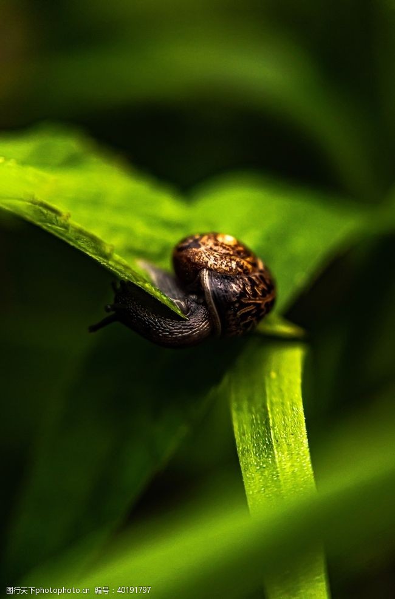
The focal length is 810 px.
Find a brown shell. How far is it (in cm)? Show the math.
Location: (225, 280)
Edges: (188, 238), (261, 319)
Apparent size = sqrt((261 - 188)^2 + (319 - 238)^2) = 109 px
True size ≈ 1.9 cm
Distance = focal length * true size / apparent size = 810 * 1.9 / 109 = 14.1 cm
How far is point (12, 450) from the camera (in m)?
0.181
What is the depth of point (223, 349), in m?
0.140
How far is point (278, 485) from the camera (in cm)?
11.4
